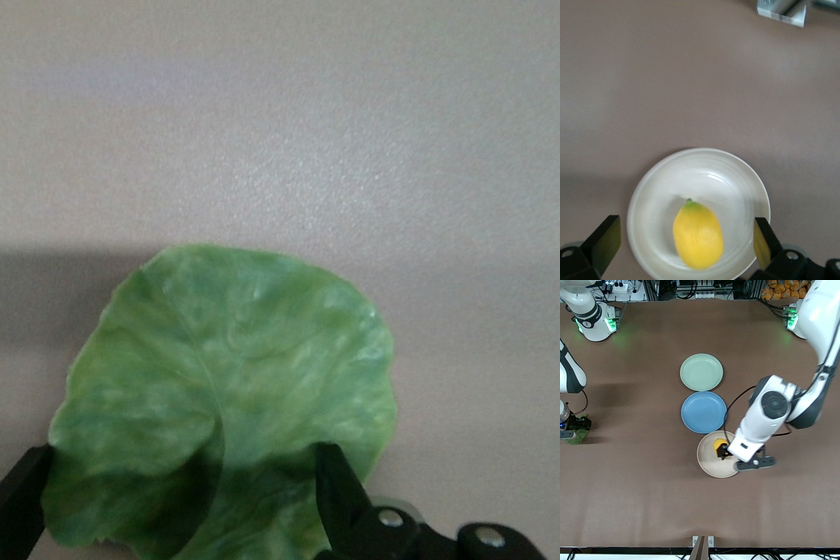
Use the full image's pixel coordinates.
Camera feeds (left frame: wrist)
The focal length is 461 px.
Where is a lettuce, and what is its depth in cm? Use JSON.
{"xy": [227, 404], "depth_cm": 13.4}
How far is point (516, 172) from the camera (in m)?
0.14
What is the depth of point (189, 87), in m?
0.14
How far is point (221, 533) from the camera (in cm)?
13.7
